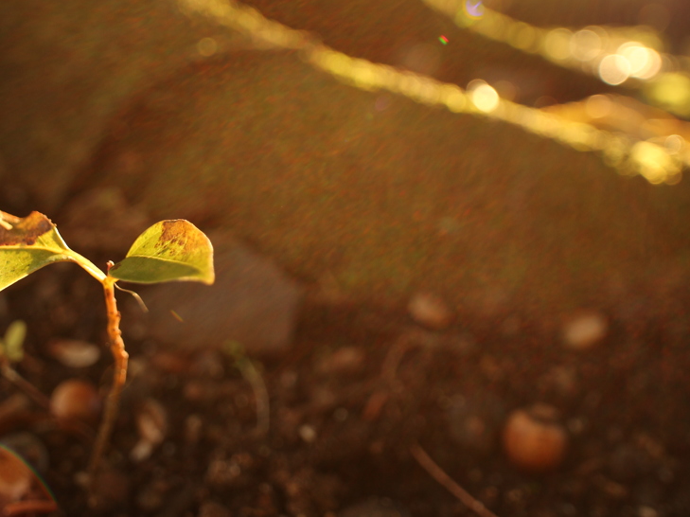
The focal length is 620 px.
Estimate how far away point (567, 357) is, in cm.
20.9
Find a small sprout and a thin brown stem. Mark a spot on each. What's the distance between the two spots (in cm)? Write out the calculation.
Small sprout: at (38, 244), depth ≈ 11.8 cm
Thin brown stem: at (115, 380), depth ≈ 14.2 cm
Difference across the image ≈ 3.4 cm
Depth difference = 14.2 - 11.8 = 2.4 cm
Distance = √(difference across the image² + depth difference²) = √(3.4² + 2.4²) = 4.2 cm
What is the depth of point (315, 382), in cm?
20.5
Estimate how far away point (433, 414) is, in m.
0.199
